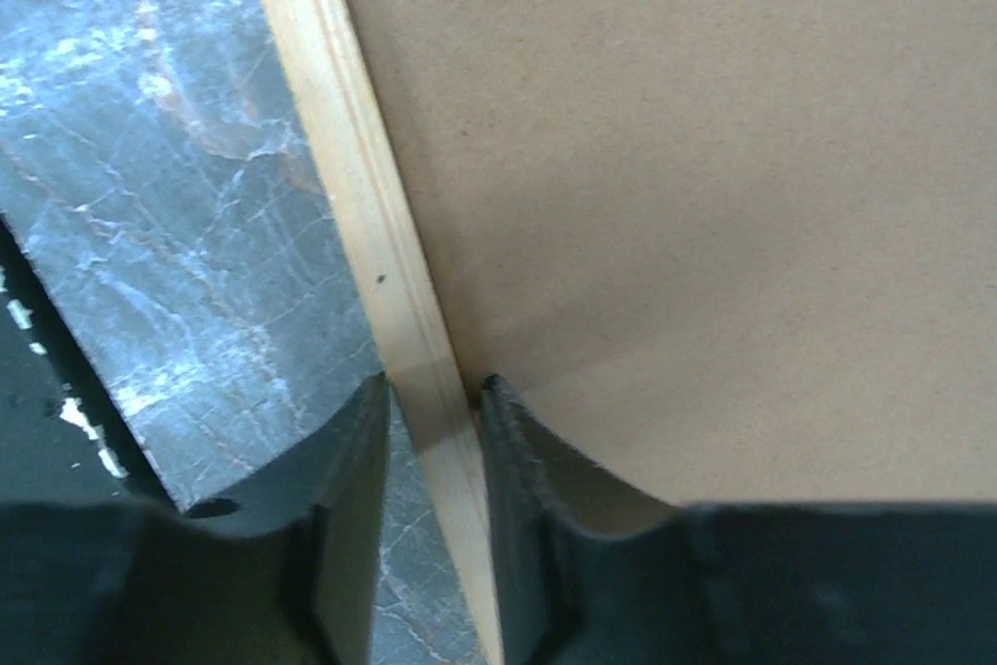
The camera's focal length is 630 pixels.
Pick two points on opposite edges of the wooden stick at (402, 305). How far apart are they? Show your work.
Real size ~ 1.6 cm
Edge pixels: (368, 317), (434, 296)
Apparent size = sqrt((434 - 368)**2 + (317 - 296)**2) = 69 px
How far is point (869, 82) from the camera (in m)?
0.150
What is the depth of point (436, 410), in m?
0.155
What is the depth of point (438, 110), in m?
0.140
